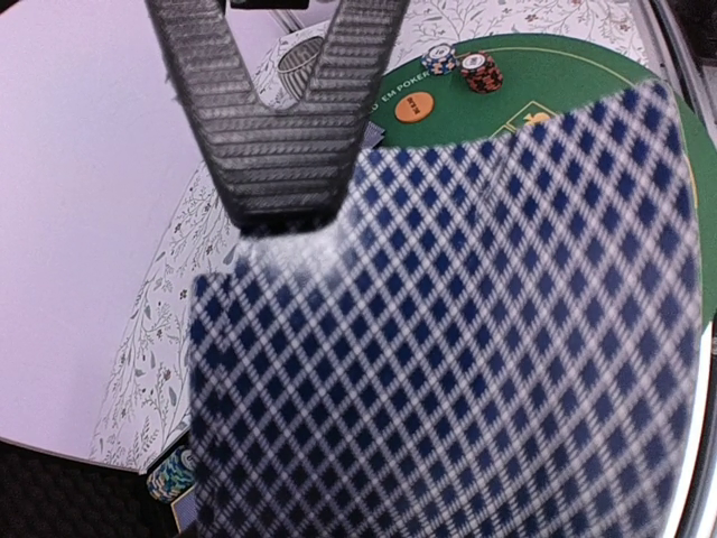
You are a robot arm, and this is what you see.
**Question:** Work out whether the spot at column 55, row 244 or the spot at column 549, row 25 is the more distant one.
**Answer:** The spot at column 55, row 244

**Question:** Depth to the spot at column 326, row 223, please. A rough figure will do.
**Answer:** 5 centimetres

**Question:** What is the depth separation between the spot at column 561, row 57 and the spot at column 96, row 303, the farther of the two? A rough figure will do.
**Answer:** 17 centimetres

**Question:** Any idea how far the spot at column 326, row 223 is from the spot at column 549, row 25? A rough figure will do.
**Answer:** 51 centimetres

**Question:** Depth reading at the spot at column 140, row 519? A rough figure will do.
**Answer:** 31 centimetres

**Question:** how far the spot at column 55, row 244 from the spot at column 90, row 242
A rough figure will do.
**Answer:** 6 centimetres

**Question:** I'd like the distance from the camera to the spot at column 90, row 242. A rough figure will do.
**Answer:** 50 centimetres

